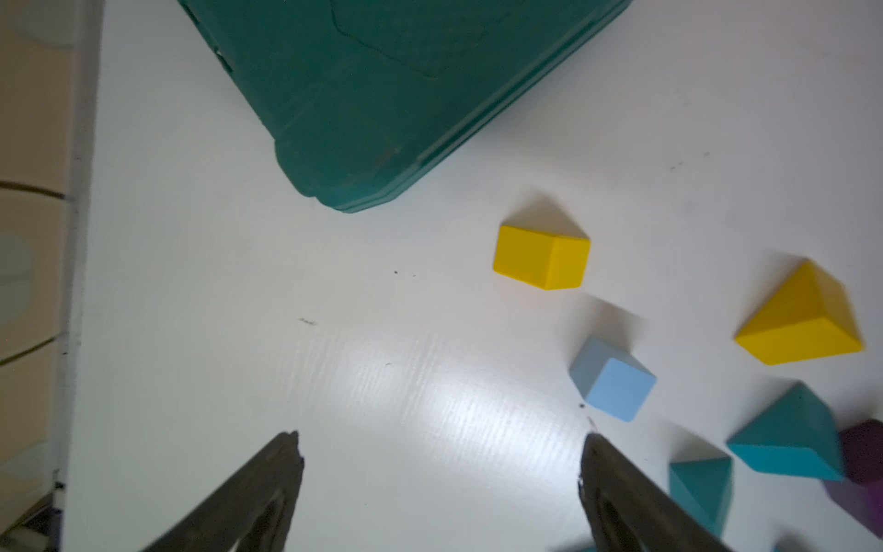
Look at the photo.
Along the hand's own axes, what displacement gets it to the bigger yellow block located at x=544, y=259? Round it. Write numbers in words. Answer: right six centimetres, up two centimetres and forward nine centimetres
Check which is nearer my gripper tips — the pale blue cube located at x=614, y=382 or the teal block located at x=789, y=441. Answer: the pale blue cube
